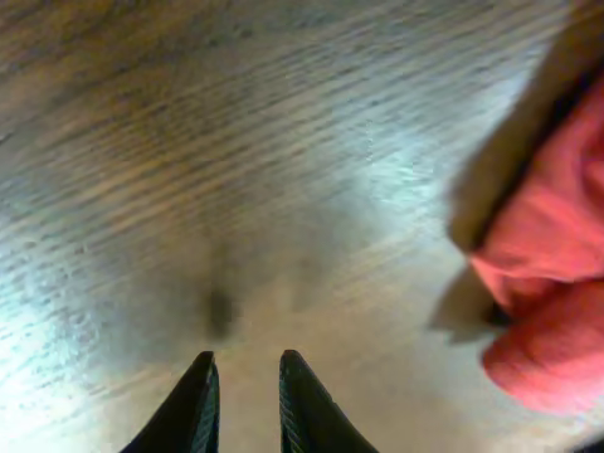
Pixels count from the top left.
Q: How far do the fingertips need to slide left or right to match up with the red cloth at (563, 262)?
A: 3.1 in right.
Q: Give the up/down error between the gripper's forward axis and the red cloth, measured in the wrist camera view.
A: 0.8 in up.
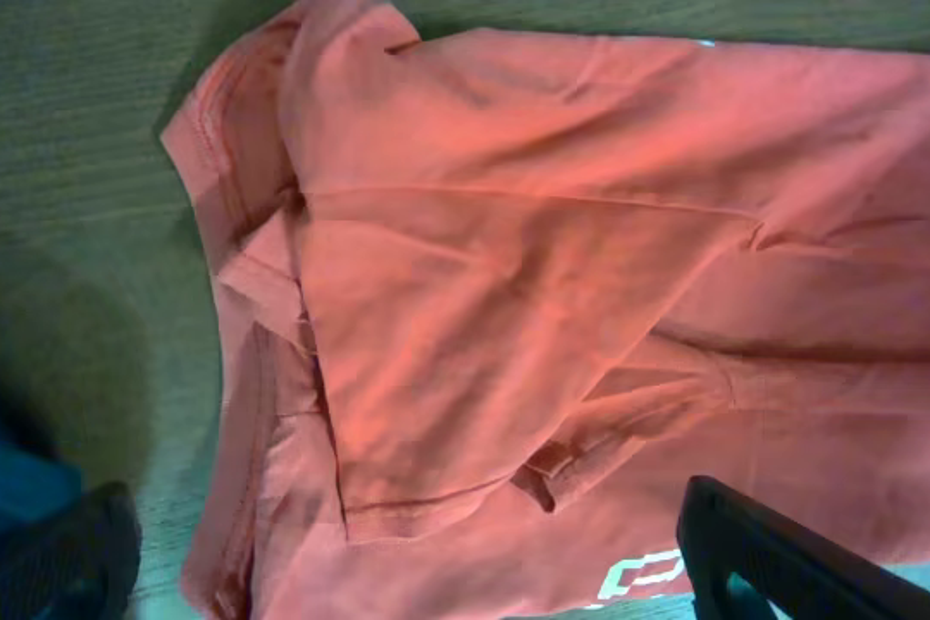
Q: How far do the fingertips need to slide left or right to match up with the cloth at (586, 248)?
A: 2.9 in right.
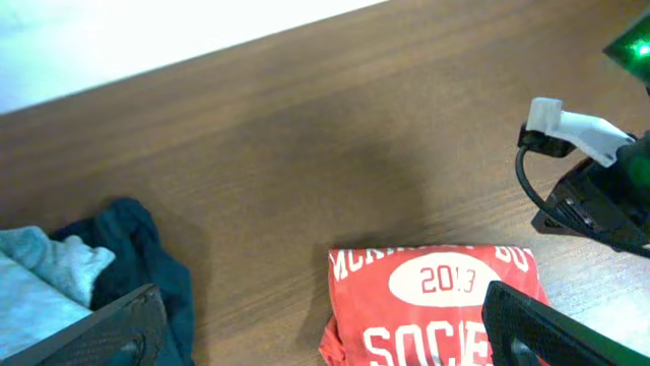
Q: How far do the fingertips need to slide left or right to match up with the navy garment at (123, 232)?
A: 9.7 in left.
